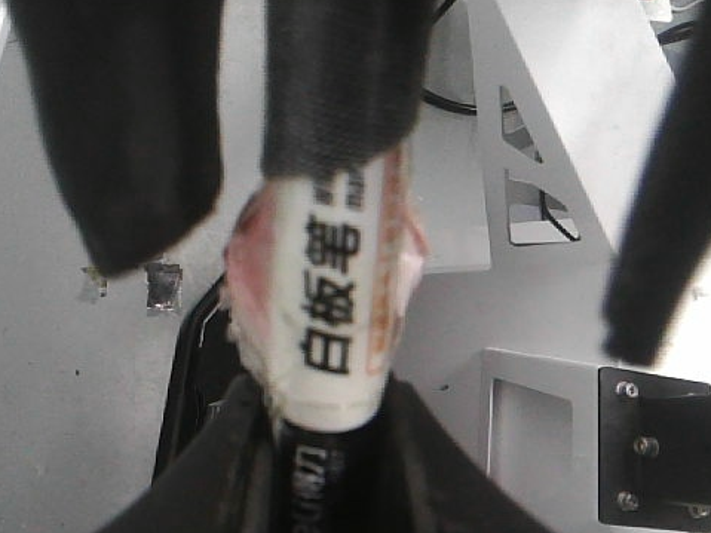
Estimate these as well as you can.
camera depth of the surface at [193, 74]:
9 centimeters
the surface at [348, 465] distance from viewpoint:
10 centimeters
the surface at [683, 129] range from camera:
7 centimeters
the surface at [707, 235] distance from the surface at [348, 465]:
5 centimeters
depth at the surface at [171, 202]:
10 centimeters
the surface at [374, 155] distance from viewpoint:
8 centimeters
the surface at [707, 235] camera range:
9 centimeters
